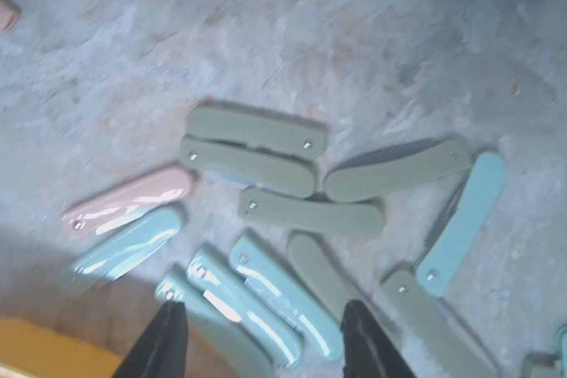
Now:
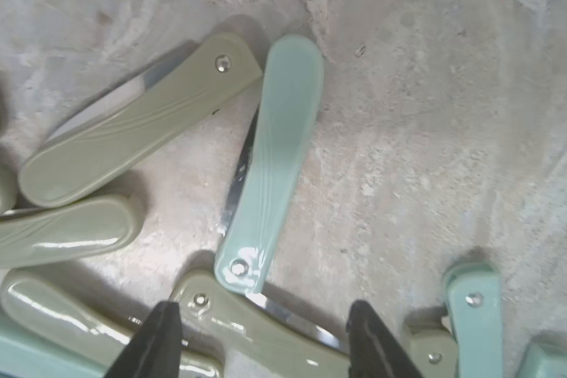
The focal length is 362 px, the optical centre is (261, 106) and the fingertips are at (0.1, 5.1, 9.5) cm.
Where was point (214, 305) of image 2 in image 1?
[409, 296]
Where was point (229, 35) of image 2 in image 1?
[459, 142]
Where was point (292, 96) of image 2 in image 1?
[484, 184]
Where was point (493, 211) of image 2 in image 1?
out of view
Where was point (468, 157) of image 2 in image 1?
out of view
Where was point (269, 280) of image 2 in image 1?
[443, 294]
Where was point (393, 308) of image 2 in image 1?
[519, 344]
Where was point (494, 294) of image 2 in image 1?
out of view
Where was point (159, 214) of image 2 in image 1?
[387, 228]
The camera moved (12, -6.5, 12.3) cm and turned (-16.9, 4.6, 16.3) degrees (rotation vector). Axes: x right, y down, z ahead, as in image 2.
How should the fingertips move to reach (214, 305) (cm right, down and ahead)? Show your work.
Same point in image 1: (409, 296)
Lens distortion: small
Corrected for the turn = (409, 296) rotated by (16.9, -4.6, -16.3) degrees = (393, 134)
Shift in x = 393 − 214 = 179 px
Pixels from centre = 393 − 261 = 132 px
Depth = (focal length × move right − pixels from centre × move ahead) ÷ shift = (362 × 12 − 132 × 12.3) ÷ 179 = (4344 − 1623.6) ÷ 179 = 2720.4 ÷ 179 = 15.2 cm
Right of the camera ≈ -2.0 cm
Down from the camera ≈ 7.7 cm
Offset = (right, down, depth) − fingertips = (-2.0, 7.7, 15.2) − (0.1, 5.1, 9.5) = (-2.1, 2.6, 5.7) cm
If I closed now, would that point be between the fingertips? no
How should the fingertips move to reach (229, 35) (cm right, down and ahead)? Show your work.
Same point in image 1: (459, 142)
Lens distortion: small
Corrected for the turn = (459, 142) rotated by (16.9, -4.6, -16.3) degrees = (416, -17)
Shift in x = 416 − 229 = 187 px
Pixels from centre = 416 − 261 = 155 px
Depth = (focal length × move right − pixels from centre × move ahead) ÷ shift = (362 × 12 − 155 × 12.3) ÷ 187 = (4344 − 1906.5) ÷ 187 = 2437.5 ÷ 187 = 13.0 cm
Right of the camera ≈ -1.1 cm
Down from the camera ≈ -2.4 cm
Offset = (right, down, depth) − fingertips = (-1.1, -2.4, 13.0) − (0.1, 5.1, 9.5) = (-1.2, -7.5, 3.5) cm
If I closed now, would that point be between the fingertips? no
